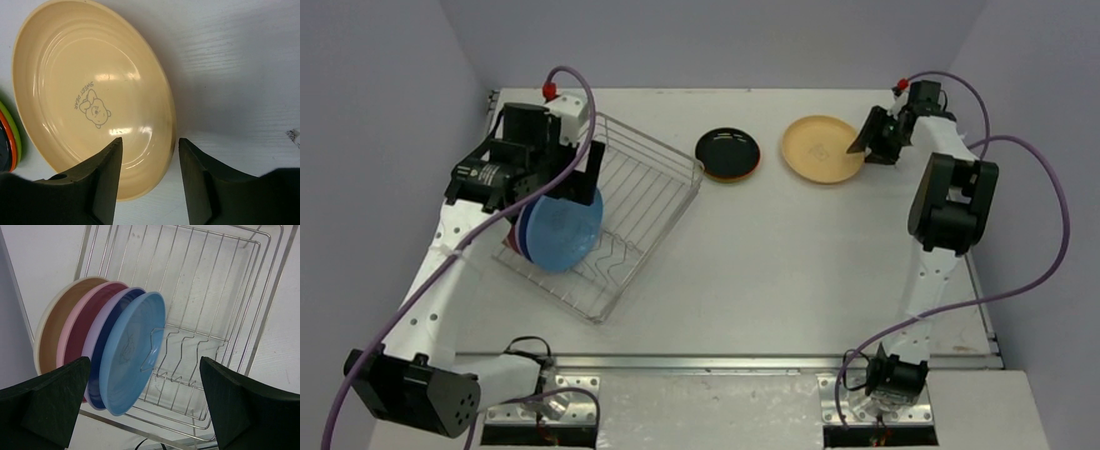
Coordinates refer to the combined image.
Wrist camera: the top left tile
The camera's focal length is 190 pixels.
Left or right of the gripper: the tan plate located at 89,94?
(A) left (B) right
(A)
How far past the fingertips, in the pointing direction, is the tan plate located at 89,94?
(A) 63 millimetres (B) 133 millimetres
(A)
